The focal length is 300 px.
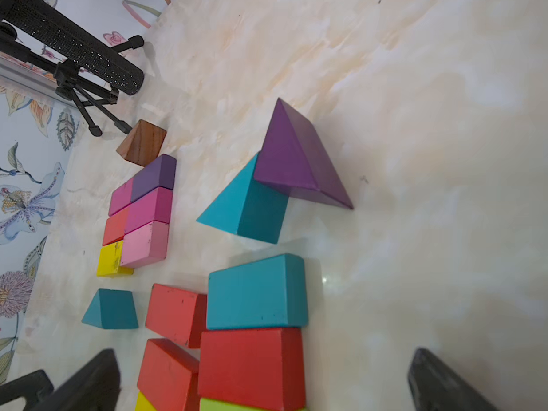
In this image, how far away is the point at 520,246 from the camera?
0.318 ft

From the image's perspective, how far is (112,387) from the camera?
0.085 meters

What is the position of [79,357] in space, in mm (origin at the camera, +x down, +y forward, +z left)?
(159, 330, 220)

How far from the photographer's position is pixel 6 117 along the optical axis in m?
0.662

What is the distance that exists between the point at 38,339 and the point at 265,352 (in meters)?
0.519

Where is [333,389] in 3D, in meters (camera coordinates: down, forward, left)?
(0.071, 0.126, -0.025)

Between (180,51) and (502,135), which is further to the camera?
(180,51)

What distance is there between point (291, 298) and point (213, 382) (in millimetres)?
62

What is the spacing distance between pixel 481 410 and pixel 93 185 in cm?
53.0

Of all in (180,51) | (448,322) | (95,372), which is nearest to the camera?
(95,372)

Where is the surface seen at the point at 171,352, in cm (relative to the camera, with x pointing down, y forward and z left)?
(8.8, 19.1, 6.6)

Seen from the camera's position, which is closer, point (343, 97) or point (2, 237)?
point (343, 97)

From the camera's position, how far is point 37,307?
0.526 meters

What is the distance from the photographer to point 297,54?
19.7cm

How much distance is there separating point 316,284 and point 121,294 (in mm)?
204

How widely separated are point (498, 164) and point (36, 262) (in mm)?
857

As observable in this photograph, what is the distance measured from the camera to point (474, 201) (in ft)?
0.356

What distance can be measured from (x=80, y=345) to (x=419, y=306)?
1.229 ft

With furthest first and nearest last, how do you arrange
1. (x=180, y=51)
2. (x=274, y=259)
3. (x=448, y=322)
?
1. (x=180, y=51)
2. (x=274, y=259)
3. (x=448, y=322)

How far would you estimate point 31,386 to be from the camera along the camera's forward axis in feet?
0.543

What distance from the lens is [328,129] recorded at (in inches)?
6.40

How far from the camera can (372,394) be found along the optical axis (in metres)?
0.116

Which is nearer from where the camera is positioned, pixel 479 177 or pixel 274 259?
pixel 479 177
